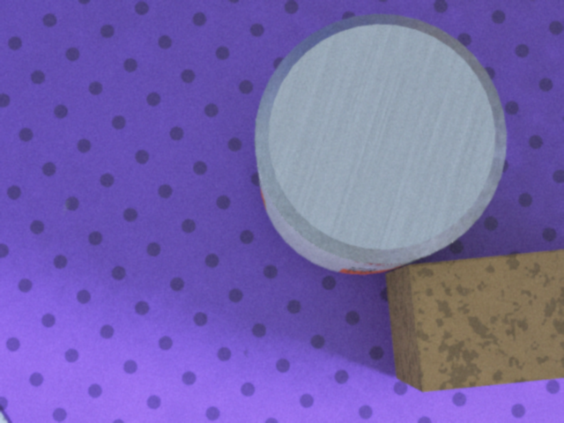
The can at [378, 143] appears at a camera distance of 39.6 centimetres.
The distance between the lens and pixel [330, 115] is 39.6 centimetres.
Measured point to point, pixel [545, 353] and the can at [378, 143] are 8.2 centimetres apart.
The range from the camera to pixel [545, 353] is 40.9 centimetres.
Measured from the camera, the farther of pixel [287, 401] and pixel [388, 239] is pixel [287, 401].
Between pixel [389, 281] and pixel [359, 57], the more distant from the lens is pixel [389, 281].
